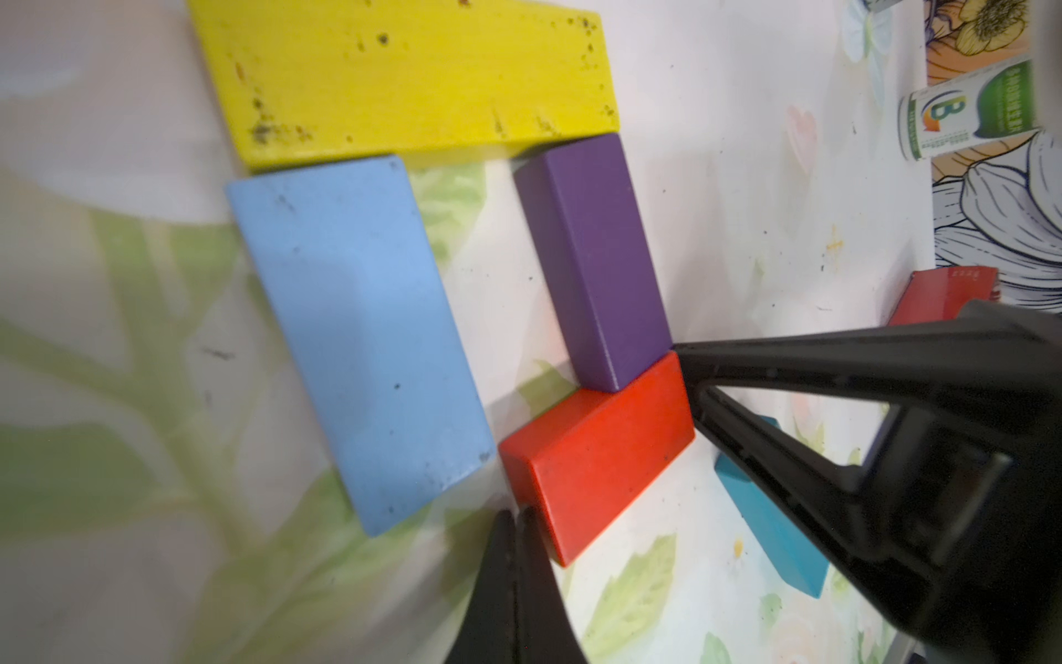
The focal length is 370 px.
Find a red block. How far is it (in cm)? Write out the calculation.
Location: (599, 446)
Edge pixels: (574, 394), (640, 492)
Size in the image = √((640 − 574)² + (492 − 394)²) = 118 px
True size ≈ 3.2 cm
Depth = focal length × true size ÷ size in the image = 370 × 3.2 ÷ 118 = 10.0 cm
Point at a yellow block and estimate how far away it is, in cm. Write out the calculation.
Location: (437, 81)
Edge pixels: (215, 85), (612, 85)
Size in the image = 612 − 215 = 397 px
True size ≈ 8.7 cm
Depth = focal length × true size ÷ size in the image = 370 × 8.7 ÷ 397 = 8.1 cm
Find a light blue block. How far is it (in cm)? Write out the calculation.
Location: (329, 222)
Edge pixels: (310, 168), (436, 497)
Size in the image = √((436 − 310)² + (497 − 168)²) = 352 px
True size ≈ 6.1 cm
Depth = focal length × true size ÷ size in the image = 370 × 6.1 ÷ 352 = 6.4 cm
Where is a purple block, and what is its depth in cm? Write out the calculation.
Location: (573, 185)
Edge pixels: (563, 145), (630, 381)
Size in the image = √((630 − 563)² + (381 − 145)²) = 245 px
True size ≈ 6.1 cm
Depth = focal length × true size ÷ size in the image = 370 × 6.1 ÷ 245 = 9.2 cm
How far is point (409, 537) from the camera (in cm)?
8.6
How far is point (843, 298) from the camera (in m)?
0.23
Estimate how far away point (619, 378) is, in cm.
10.3
